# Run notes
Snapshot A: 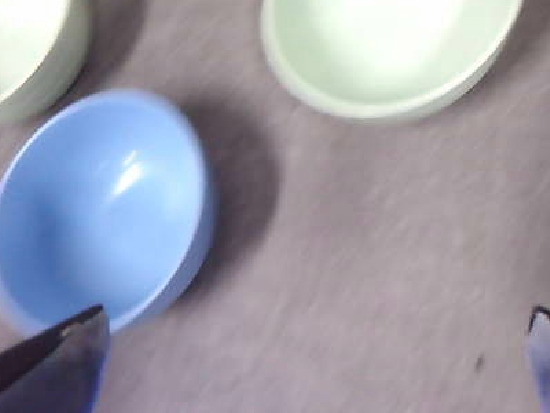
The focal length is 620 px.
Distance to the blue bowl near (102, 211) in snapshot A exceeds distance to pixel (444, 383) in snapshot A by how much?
107 mm
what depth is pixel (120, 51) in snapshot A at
450 mm
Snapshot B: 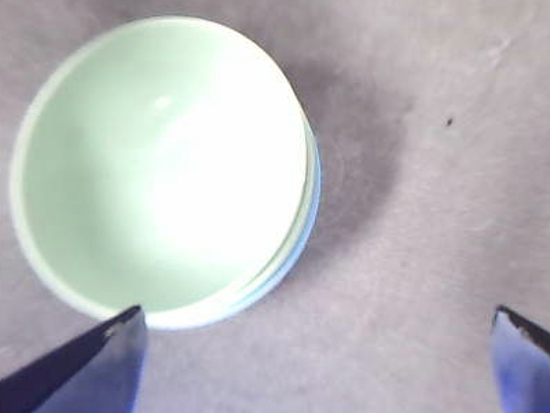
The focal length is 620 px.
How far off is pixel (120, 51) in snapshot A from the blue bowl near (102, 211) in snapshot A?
120 mm
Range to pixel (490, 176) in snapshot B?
324 mm
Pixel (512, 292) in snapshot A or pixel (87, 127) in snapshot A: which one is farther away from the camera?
pixel (87, 127) in snapshot A
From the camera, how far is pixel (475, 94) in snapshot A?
340 mm
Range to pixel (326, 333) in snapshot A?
334 mm
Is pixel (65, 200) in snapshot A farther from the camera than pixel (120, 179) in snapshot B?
yes
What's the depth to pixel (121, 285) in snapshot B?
306 mm
